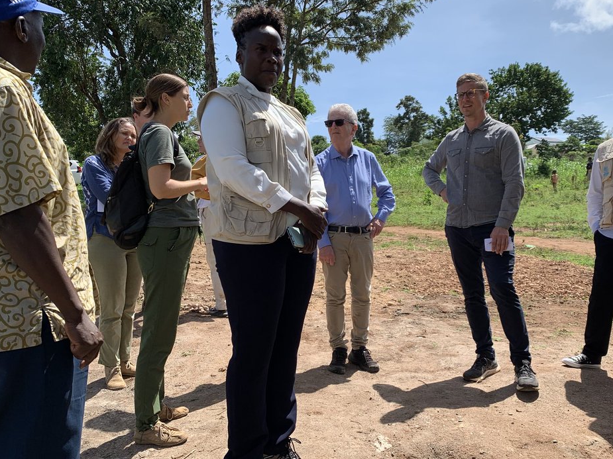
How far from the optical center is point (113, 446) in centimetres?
338

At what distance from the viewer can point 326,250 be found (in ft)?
14.7

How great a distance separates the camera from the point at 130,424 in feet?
12.2

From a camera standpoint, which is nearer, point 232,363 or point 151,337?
point 232,363

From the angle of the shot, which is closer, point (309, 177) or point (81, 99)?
point (309, 177)

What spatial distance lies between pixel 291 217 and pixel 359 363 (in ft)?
8.47

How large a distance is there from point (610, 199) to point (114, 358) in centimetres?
398

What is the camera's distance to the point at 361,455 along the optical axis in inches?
119

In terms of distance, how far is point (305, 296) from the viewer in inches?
103

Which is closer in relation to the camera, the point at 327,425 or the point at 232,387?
the point at 232,387

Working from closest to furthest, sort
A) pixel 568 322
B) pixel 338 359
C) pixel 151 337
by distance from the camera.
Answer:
pixel 151 337, pixel 338 359, pixel 568 322

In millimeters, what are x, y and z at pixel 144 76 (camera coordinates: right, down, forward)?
(-4040, -3834, 14495)

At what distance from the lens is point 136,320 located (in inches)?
251

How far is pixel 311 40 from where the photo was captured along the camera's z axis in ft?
46.9

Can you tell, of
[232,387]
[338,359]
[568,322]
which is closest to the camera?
[232,387]

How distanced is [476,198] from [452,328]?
7.50 feet

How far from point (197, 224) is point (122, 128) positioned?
1535mm

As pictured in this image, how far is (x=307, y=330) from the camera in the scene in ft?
19.2

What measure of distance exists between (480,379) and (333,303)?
1.31m

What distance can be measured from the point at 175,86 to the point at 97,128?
48.2ft

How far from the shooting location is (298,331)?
265cm

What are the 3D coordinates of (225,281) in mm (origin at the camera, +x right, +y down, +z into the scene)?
(-349, 228, 2451)

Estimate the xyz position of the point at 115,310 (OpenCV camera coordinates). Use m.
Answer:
(-1.42, 0.61, 4.26)
